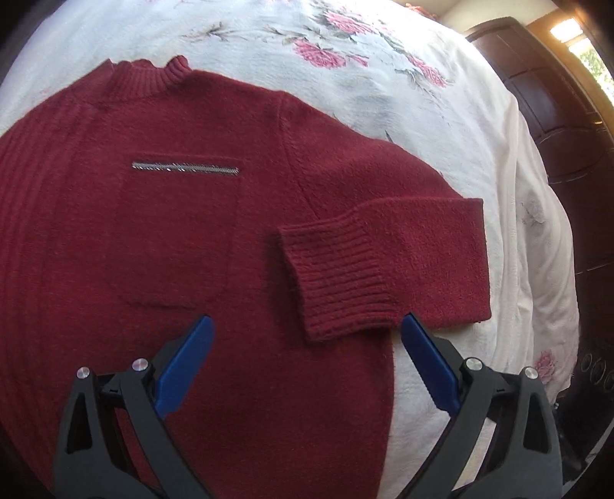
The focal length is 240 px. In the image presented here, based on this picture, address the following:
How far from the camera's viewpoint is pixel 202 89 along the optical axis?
0.514 feet

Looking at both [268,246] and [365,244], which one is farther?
[365,244]

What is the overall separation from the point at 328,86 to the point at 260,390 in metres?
0.306

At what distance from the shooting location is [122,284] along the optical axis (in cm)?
10.6

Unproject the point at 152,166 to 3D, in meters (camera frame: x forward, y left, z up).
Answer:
(0.132, 0.111, 0.062)

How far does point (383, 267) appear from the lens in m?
0.168

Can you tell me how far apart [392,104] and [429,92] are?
0.559ft

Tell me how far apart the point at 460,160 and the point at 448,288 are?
0.766ft

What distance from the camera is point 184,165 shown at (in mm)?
142

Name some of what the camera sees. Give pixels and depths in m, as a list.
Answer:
- white floral bedspread (383, 77): 0.279 m
- silver trim strip (184, 167): 0.142 m

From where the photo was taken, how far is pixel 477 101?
0.414m

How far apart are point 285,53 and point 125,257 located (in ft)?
0.996

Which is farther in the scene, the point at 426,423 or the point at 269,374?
the point at 426,423

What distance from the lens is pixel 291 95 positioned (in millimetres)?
189

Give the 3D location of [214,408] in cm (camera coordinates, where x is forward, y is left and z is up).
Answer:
(10.9, 5.6, -9.1)

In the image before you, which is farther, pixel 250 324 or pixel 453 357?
pixel 250 324

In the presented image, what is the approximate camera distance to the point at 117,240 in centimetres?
11.1

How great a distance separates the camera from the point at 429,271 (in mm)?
184
